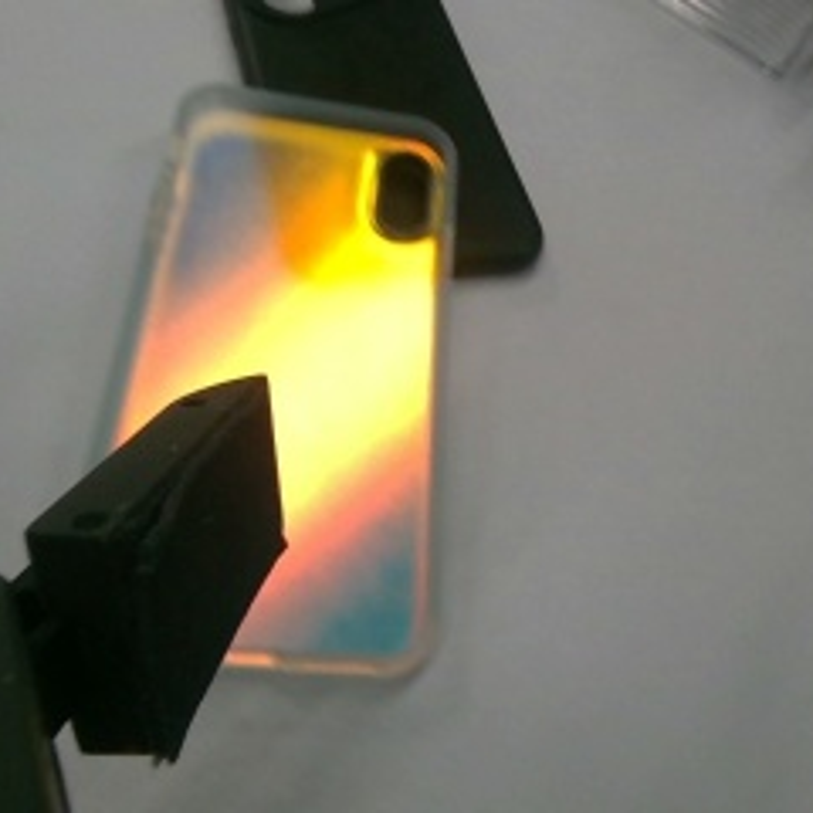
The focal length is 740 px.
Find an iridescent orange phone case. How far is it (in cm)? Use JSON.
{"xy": [299, 238], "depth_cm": 20.2}
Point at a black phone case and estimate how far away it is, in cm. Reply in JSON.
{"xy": [364, 52], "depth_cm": 24.2}
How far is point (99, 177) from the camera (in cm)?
19.9
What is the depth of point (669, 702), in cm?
16.9
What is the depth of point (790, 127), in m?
0.31
